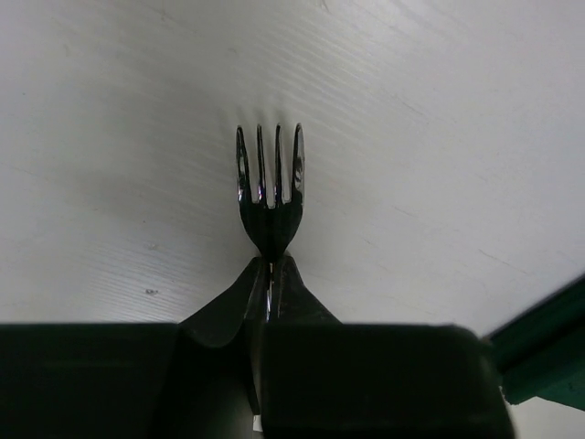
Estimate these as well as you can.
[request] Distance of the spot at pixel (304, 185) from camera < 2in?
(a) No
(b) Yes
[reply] a
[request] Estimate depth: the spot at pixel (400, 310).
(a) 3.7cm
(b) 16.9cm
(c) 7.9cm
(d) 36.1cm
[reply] b
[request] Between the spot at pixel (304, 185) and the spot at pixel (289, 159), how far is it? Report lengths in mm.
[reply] 11mm
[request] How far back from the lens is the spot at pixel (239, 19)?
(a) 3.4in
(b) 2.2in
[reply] a
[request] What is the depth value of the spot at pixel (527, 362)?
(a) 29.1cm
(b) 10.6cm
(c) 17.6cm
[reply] c
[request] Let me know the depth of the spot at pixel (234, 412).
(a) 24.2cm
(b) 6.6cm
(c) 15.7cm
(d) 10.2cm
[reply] b
